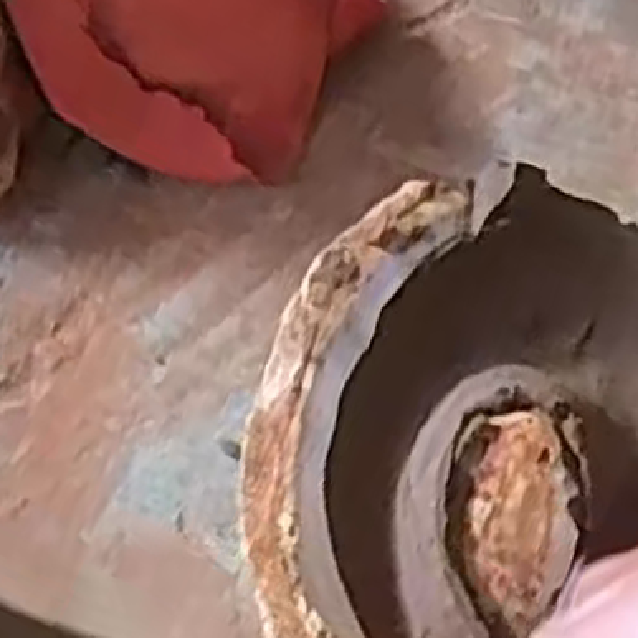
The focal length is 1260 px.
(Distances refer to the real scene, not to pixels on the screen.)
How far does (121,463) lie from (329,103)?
0.588 ft

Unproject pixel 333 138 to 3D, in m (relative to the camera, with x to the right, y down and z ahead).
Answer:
(0.006, -0.077, 0.550)

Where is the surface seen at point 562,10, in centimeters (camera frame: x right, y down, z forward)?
(10.8, -13.6, 56.9)

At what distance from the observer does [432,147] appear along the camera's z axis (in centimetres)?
54.9

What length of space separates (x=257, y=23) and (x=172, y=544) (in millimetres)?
214

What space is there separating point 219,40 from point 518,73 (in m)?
0.130

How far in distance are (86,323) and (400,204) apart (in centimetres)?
14.8

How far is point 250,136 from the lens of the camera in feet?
1.760

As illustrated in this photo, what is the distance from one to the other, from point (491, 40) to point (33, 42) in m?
0.195

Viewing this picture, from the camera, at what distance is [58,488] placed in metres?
0.500

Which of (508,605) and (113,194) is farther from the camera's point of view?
(113,194)

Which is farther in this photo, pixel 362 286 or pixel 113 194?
pixel 113 194

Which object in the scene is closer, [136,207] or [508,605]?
[508,605]

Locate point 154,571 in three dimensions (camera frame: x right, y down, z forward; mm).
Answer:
(-64, 98, 483)

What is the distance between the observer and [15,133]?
52.1 centimetres

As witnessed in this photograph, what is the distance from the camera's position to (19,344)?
52.4 cm

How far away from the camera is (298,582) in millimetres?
425

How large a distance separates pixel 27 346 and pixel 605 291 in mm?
235

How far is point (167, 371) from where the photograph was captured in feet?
1.694

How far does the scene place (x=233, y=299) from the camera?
0.524 meters

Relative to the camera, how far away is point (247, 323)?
519mm
